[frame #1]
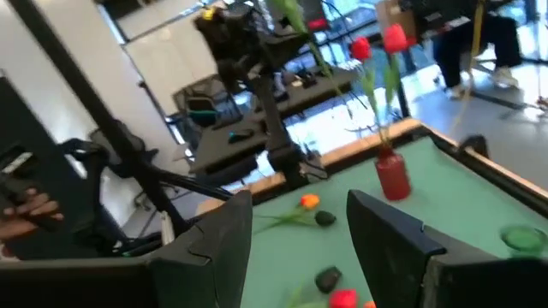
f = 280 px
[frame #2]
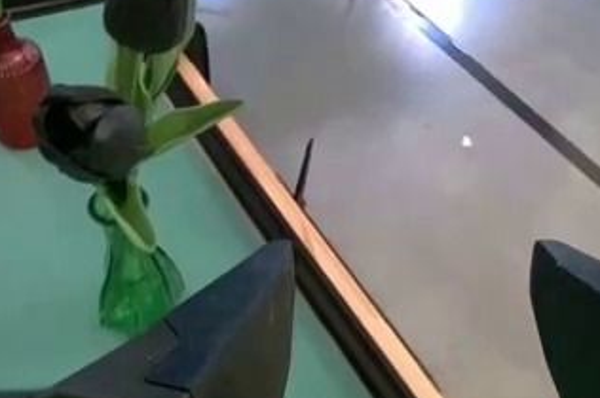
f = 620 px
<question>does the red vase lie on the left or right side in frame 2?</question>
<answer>left</answer>
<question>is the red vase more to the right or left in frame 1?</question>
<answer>right</answer>
